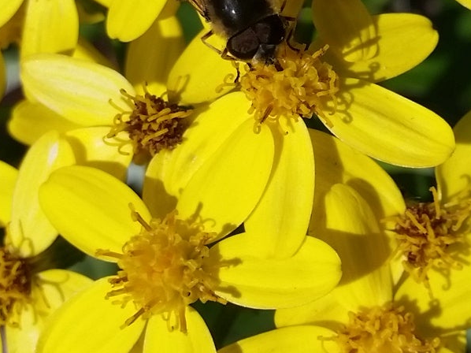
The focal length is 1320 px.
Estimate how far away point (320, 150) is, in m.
0.106
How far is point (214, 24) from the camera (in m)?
0.106
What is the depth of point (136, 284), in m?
0.101
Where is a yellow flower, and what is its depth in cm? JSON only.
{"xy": [161, 291], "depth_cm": 10.1}
